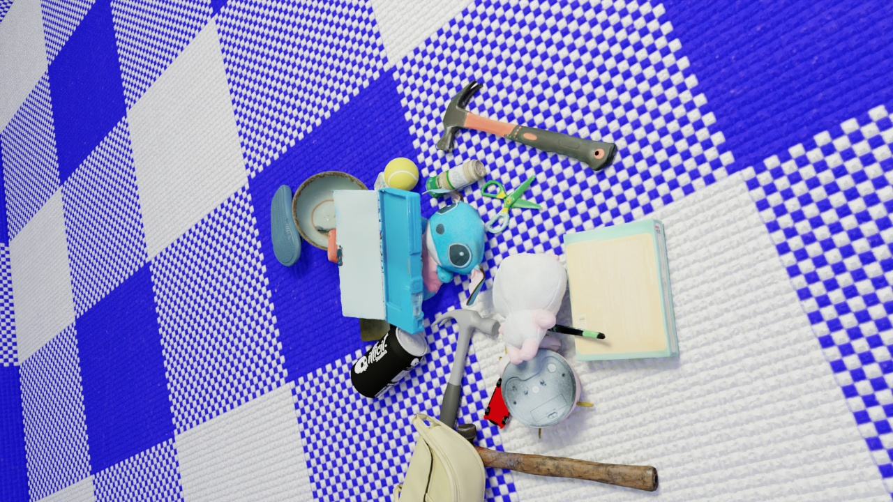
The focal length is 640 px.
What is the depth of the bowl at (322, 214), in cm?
127.1
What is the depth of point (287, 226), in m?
1.373
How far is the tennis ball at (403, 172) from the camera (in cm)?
119.7
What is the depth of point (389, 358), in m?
1.137
